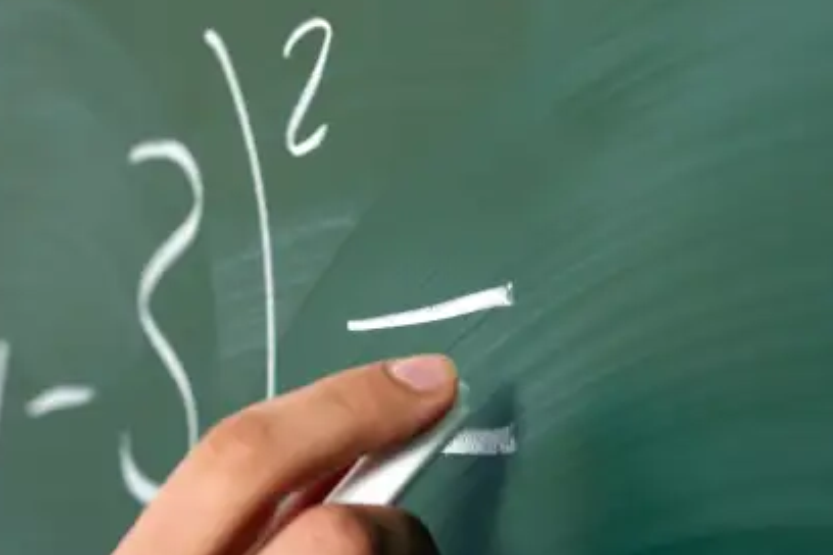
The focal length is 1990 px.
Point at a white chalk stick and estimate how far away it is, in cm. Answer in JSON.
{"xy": [399, 462], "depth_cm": 41.3}
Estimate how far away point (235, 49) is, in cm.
52.2
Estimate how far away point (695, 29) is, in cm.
45.0
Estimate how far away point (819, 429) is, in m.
0.43
